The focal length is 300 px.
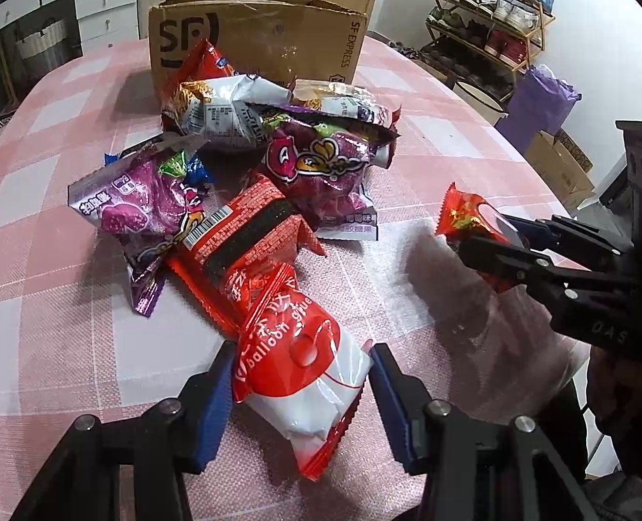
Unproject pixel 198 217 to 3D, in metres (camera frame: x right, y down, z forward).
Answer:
(-0.065, -0.023, 0.151)

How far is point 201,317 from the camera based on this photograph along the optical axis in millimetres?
152

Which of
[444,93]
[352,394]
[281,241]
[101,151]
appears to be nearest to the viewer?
[352,394]

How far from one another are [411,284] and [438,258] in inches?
1.49

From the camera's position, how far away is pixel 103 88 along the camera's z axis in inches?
11.28

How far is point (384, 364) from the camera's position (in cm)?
10.3

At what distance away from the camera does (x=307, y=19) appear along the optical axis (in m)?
0.22

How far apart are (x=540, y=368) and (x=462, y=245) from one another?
5.09 inches

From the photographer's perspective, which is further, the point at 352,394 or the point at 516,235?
the point at 516,235

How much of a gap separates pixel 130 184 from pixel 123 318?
0.244 feet

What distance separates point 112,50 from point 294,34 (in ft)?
1.50

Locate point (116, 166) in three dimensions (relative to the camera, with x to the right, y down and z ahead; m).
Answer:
(-0.093, -0.044, 0.111)

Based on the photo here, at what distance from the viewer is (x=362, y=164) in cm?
17.3

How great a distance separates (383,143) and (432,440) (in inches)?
6.70

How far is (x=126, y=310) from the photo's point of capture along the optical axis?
0.471 ft

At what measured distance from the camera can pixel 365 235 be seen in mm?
195

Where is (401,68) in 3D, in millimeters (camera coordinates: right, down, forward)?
(156, -366, 477)

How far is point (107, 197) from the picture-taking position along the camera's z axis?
10.7 cm

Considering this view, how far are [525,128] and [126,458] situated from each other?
1789mm

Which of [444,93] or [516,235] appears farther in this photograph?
[444,93]

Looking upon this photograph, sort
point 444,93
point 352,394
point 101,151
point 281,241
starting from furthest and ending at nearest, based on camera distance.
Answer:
point 444,93 → point 101,151 → point 281,241 → point 352,394

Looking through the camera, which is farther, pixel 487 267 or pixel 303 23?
pixel 303 23

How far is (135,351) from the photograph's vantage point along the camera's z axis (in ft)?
0.43
